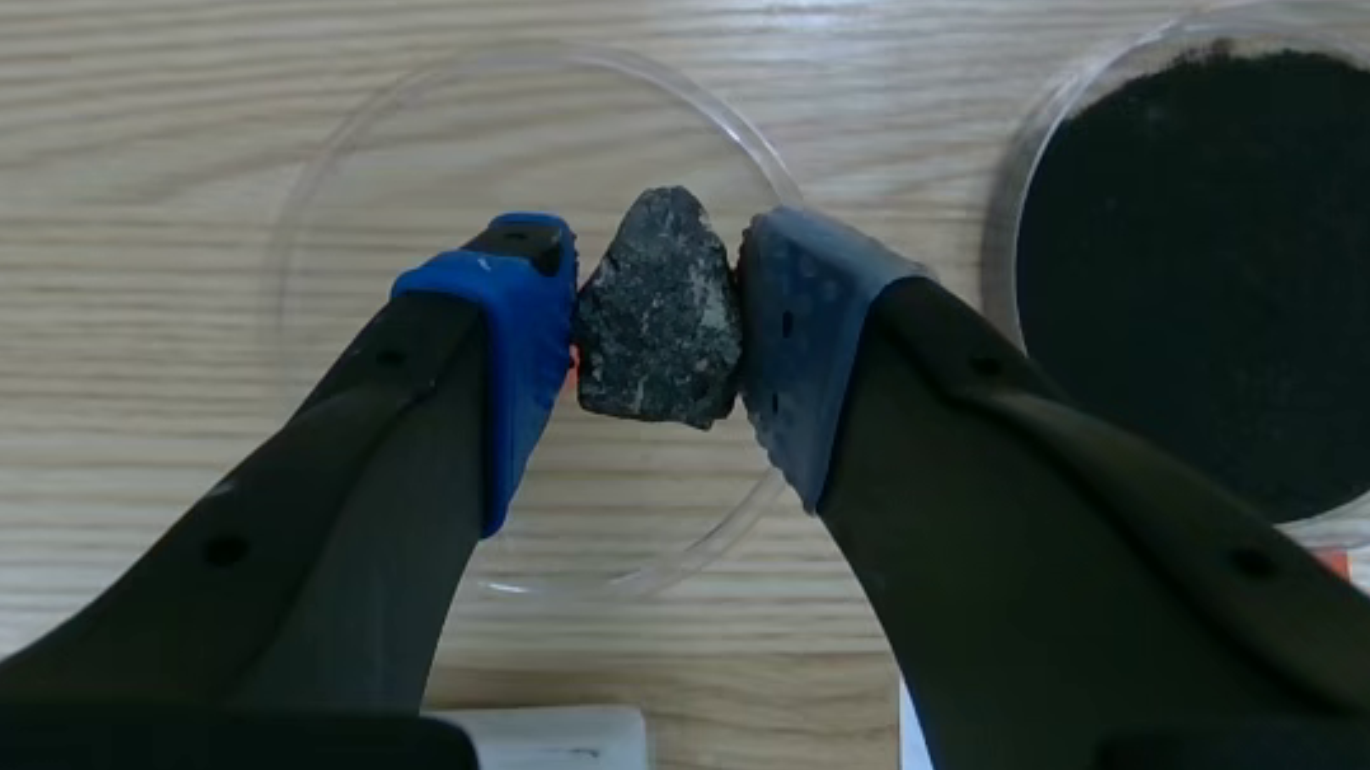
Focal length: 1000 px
1. How far into the scene is the empty petri dish near (x=359, y=171), counting from the camera?
[A] 281 mm [B] 170 mm
[B]
2. What is the longest dimension of the mineral near (x=659, y=293)?
[A] 33 mm [B] 17 mm [C] 125 mm [D] 64 mm
[A]
3. What distance is there between the mineral near (x=659, y=293) and the empty petri dish near (x=359, y=171)?
[A] 118 mm [B] 63 mm
[B]
4. Please tell me the depth of the mineral near (x=659, y=293) as seen from the camera.
[A] 192 mm [B] 134 mm
[B]
5. Could you tell me the width of the mineral near (x=659, y=293)?
[A] 22 mm [B] 36 mm
[A]
